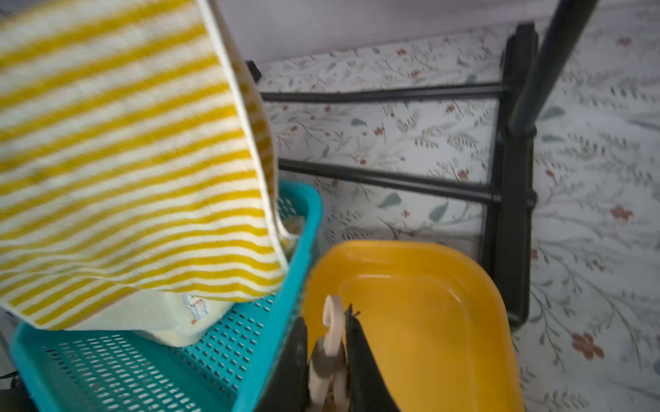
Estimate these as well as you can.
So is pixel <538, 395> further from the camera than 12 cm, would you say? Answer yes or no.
yes
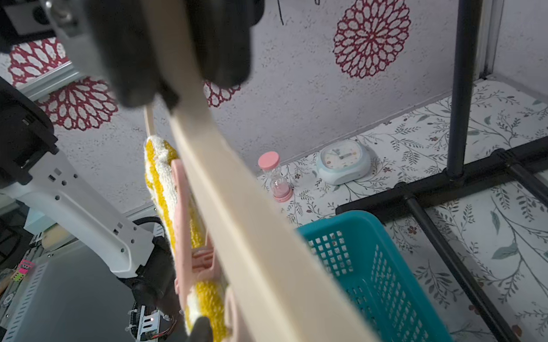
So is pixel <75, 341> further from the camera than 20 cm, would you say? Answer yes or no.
yes
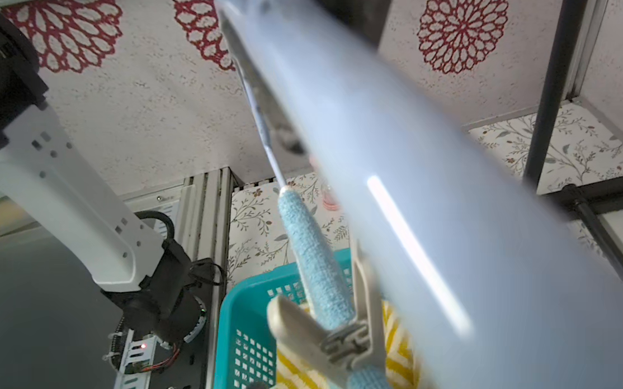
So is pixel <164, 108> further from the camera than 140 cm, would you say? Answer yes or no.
no
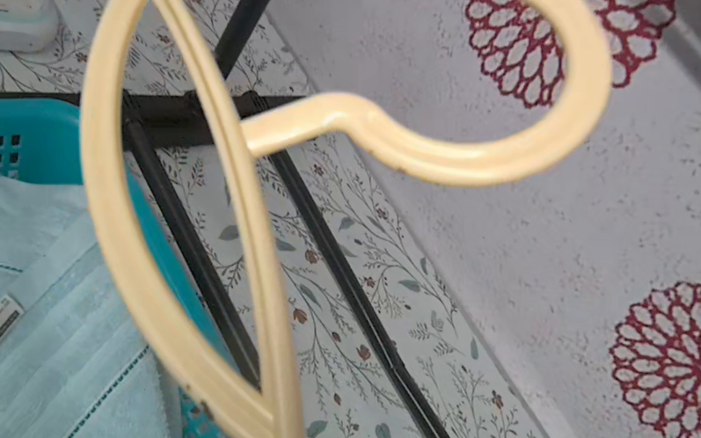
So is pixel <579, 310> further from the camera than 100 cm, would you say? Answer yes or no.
no
